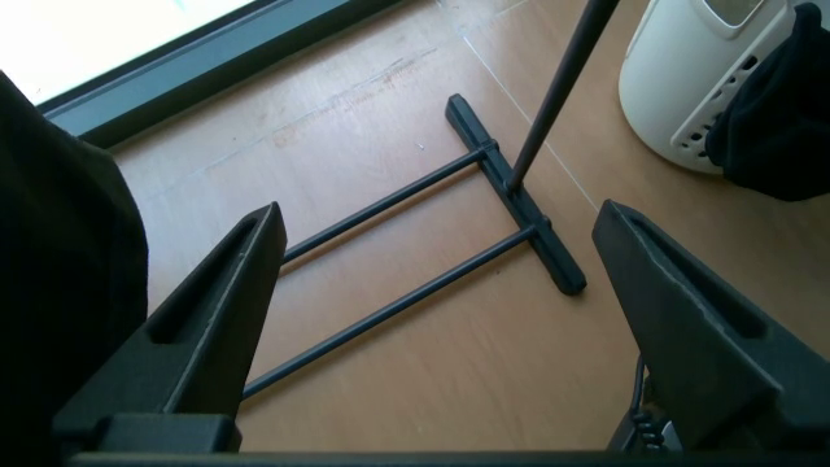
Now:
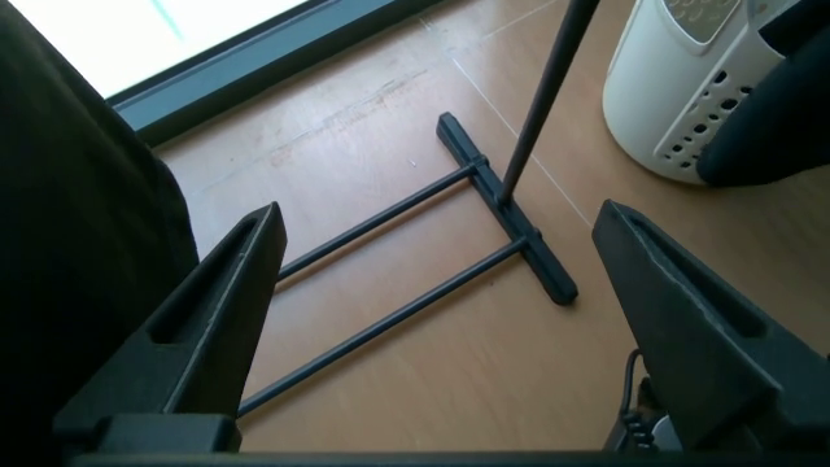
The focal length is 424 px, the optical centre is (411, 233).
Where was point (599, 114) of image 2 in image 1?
[615, 98]
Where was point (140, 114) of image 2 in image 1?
[139, 91]
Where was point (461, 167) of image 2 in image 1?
[470, 152]
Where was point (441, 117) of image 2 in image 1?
[450, 99]
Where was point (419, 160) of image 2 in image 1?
[427, 142]
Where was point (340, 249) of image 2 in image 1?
[344, 233]
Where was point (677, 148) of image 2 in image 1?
[696, 137]
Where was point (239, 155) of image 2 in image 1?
[242, 134]
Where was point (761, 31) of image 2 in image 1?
[798, 15]
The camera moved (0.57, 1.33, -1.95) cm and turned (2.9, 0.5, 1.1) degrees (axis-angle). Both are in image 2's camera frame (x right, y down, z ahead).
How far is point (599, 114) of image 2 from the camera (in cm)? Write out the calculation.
In image 1: (615, 98)
Lens distortion: small
Corrected for the turn = (615, 98) rotated by (-2.9, -0.5, -1.1) degrees = (605, 118)
Shift in x = 605 − 599 = 6 px, too small to triangulate
Depth by eye ≈ 101.7 cm
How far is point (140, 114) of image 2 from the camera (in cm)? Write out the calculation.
In image 1: (139, 91)
Lens distortion: small
Corrected for the turn = (139, 91) rotated by (-2.9, -0.5, -1.1) degrees = (135, 119)
Shift in x = 135 − 140 = -5 px, too small to triangulate
Depth by eye ≈ 100.6 cm
